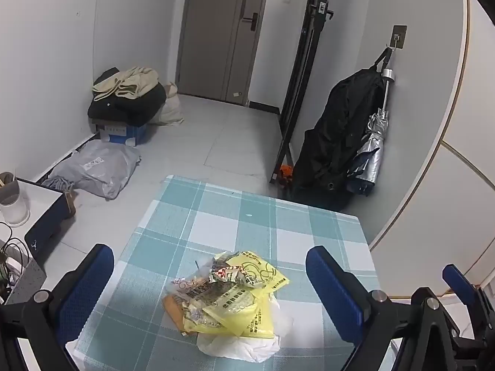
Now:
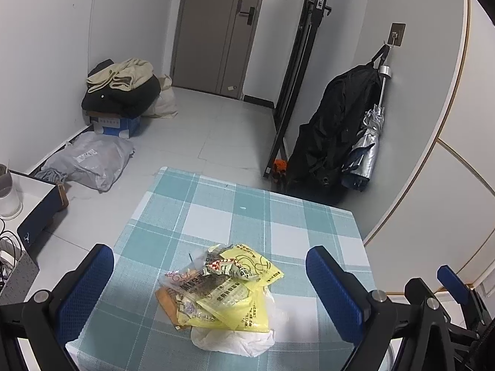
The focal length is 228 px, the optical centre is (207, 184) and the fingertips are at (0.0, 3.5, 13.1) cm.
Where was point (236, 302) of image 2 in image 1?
[241, 308]
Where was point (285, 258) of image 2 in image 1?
[291, 264]
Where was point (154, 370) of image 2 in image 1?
out of view
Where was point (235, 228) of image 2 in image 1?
[241, 235]
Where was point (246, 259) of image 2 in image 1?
[252, 266]
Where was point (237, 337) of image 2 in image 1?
[242, 343]
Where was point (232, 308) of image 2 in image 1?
[238, 315]
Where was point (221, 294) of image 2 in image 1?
[227, 301]
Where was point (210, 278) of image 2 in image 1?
[216, 285]
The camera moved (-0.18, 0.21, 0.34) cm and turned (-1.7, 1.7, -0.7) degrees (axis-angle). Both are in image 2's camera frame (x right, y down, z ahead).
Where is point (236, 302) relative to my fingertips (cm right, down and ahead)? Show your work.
Same point in image 1: (241, 308)
Lens distortion: too large to triangulate
Depth ≈ 19.7 cm
Right of the camera ≈ 2.7 cm
Down from the camera ≈ 11.3 cm
Offset = (right, down, depth) − fingertips = (2.7, 11.3, 19.7) − (0.0, 3.5, 13.1) = (2.7, 7.8, 6.6) cm
Would the fingertips close on that exact spot? no
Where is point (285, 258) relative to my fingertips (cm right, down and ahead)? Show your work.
Same point in image 1: (291, 264)
Lens distortion: too large to triangulate
Depth ≈ 29.7 cm
Right of the camera ≈ 11.0 cm
Down from the camera ≈ 10.5 cm
Offset = (right, down, depth) − fingertips = (11.0, 10.5, 29.7) − (0.0, 3.5, 13.1) = (11.0, 7.0, 16.6) cm
Would the fingertips close on that exact spot? no
